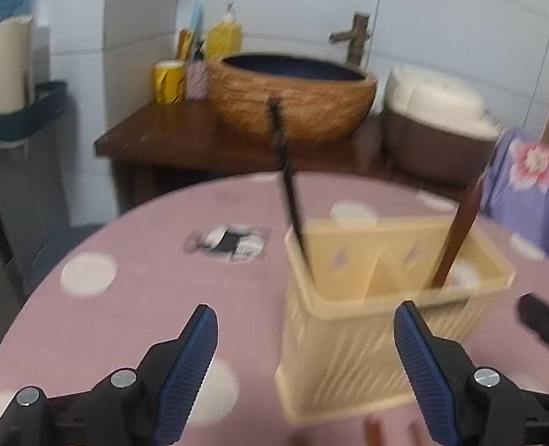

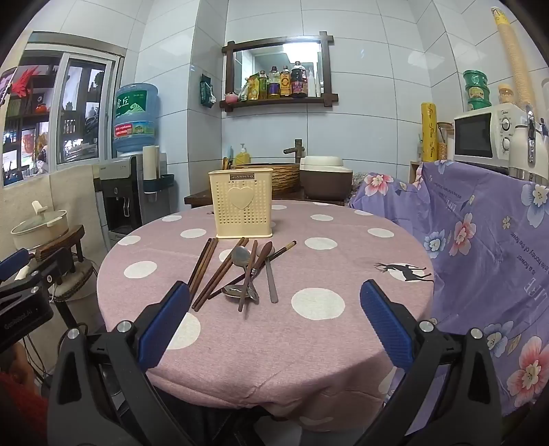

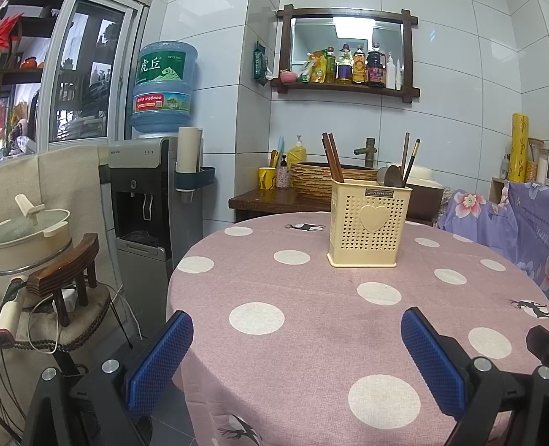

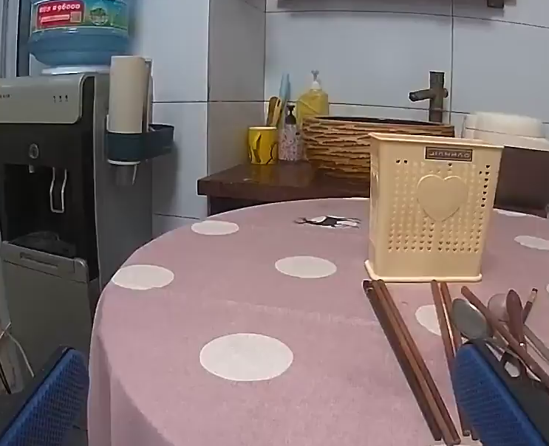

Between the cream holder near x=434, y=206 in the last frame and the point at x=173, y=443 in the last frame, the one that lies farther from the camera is the cream holder near x=434, y=206 in the last frame.
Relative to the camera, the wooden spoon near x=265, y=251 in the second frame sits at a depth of 15.0 inches.
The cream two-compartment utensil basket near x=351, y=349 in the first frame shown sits 7.7 inches from the camera.
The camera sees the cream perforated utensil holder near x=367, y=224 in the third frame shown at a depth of 17.2 inches.
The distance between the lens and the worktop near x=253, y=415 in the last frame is 10.6 inches.
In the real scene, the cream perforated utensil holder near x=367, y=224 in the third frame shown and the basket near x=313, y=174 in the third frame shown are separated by 21.7 inches, point to point.
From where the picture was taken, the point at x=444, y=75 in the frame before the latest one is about 39.2 inches away.
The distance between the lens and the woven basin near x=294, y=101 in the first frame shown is 24.5 inches.
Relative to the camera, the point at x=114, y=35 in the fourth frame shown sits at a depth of 38.0 inches.
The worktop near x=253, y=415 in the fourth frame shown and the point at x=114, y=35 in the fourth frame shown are 38.1 inches apart.
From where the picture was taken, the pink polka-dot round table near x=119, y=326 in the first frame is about 12.7 inches away.
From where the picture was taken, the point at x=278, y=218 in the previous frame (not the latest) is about 30.7 inches away.
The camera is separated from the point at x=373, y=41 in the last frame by 51.0 inches.
